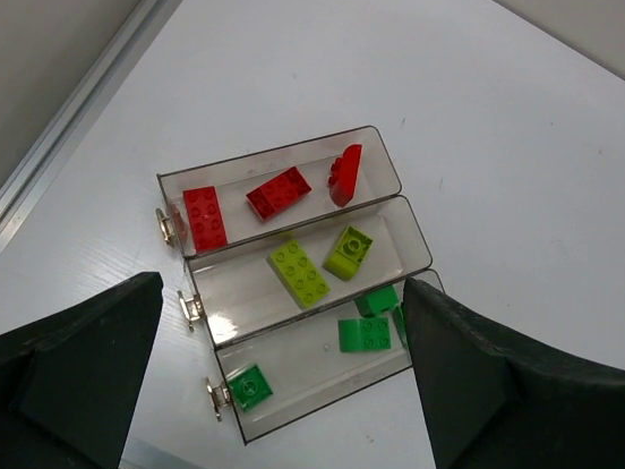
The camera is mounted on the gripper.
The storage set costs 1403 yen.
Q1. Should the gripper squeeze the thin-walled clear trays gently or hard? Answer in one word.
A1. Gently

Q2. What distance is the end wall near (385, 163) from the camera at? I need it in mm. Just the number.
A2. 494

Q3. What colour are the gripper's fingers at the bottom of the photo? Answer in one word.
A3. Black

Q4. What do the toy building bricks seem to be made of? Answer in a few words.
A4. Hard, shiny plastic

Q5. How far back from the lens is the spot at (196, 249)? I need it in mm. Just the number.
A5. 416

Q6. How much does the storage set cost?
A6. The storage set costs 1403 yen.

